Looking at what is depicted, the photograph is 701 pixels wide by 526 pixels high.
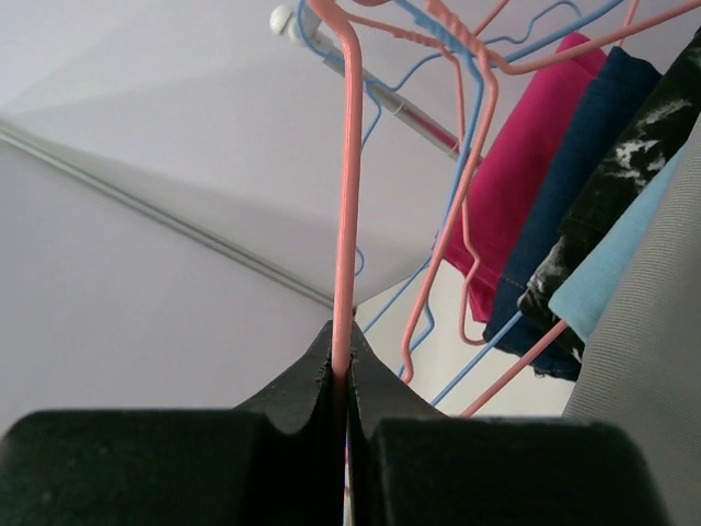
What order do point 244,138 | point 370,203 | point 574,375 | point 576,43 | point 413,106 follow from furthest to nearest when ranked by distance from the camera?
point 370,203, point 244,138, point 413,106, point 576,43, point 574,375

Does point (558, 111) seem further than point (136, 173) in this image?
No

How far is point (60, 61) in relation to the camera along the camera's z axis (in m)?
0.72

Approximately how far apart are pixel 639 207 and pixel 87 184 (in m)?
1.04

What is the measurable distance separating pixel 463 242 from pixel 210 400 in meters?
0.73

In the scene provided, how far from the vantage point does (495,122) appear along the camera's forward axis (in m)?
0.64

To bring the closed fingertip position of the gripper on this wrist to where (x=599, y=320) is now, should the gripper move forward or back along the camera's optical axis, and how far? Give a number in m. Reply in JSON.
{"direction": "forward", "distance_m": 0.062}

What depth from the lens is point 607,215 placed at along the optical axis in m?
0.26

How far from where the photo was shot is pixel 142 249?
0.96m

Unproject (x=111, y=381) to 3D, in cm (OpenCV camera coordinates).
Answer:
(-47.0, 22.6, 83.6)

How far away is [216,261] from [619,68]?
3.016 ft

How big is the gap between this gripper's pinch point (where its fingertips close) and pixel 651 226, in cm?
16.6

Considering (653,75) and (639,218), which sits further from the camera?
(653,75)

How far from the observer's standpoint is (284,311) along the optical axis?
110.3 centimetres

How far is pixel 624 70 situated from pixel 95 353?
3.062 feet

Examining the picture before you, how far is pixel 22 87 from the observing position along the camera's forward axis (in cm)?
79.2

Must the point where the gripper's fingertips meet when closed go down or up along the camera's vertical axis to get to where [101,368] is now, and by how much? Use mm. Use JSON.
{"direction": "down", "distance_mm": 180}

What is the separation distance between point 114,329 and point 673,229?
3.082 ft

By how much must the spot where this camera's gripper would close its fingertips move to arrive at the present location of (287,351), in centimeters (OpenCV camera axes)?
(-15.3, 19.0, 91.9)

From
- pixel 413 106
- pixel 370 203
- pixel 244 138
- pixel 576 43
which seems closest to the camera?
pixel 576 43

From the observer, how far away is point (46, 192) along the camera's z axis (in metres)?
0.90

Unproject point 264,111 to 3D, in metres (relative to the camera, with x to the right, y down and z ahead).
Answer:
(-0.144, -0.260, 0.715)

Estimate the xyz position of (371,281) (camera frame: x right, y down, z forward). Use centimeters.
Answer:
(5.3, 3.5, 105.9)

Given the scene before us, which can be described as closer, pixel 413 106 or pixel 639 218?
pixel 639 218

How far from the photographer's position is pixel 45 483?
3.0cm

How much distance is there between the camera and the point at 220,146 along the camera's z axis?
80.2cm

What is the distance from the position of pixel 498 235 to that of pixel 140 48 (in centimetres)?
62.2
